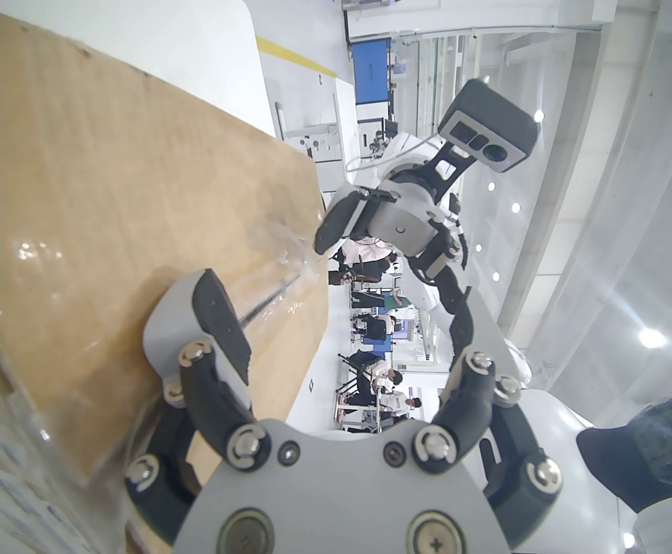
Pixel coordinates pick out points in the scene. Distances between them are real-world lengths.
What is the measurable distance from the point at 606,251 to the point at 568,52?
173.96 inches

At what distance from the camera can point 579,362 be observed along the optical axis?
18.572 feet

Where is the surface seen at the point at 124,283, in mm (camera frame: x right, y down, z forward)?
(-79, 2, 87)

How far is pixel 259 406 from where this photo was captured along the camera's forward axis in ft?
0.606

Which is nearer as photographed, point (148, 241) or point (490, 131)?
point (148, 241)

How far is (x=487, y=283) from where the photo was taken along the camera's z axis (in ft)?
24.497

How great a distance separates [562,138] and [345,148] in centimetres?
643.3

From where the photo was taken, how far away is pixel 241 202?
165 mm

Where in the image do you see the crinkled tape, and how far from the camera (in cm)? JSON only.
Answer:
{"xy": [277, 283], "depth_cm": 21.8}

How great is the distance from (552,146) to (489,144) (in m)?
7.429

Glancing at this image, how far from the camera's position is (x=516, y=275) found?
21.941ft

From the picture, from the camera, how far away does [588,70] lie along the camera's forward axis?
14.777 ft

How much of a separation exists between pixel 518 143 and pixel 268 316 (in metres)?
0.225

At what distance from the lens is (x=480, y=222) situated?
7.407 m

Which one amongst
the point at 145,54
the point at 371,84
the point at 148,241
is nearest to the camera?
the point at 148,241

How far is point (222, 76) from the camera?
0.378 meters

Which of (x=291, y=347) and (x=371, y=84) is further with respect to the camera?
(x=371, y=84)

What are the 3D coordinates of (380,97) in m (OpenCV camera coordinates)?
(1.064, -5.045, 6.888)
